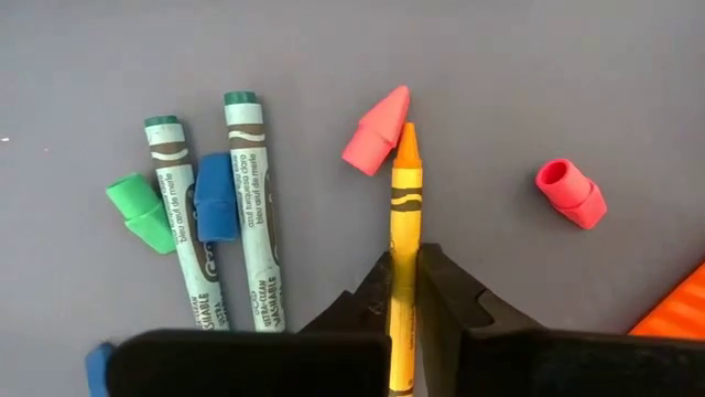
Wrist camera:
Does pixel (52,226) lie beyond 20 centimeters of the camera? Write 1 for yes and 0 for no.
0
Does pixel (25,235) lie beyond 5 centimeters of the camera? Write 1 for yes and 0 for no.
1
Does pixel (208,190) lie beyond 17 centimeters of the camera? Write 1 for yes and 0 for no.
0
Does pixel (375,137) lie beyond 4.6 centimeters of the camera? Write 1 for yes and 0 for no.
1
